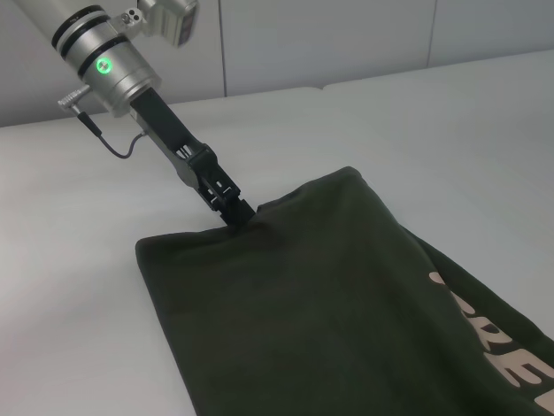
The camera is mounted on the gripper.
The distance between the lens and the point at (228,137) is 743 mm.
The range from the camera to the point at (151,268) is 494 mm.
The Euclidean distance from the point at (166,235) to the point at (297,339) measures 188 mm.
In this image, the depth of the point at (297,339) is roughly 418 mm.
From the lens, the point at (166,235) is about 536 mm away.
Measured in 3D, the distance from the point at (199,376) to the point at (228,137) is 417 mm.
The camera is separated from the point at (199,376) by 389 mm.
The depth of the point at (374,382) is 382 mm.
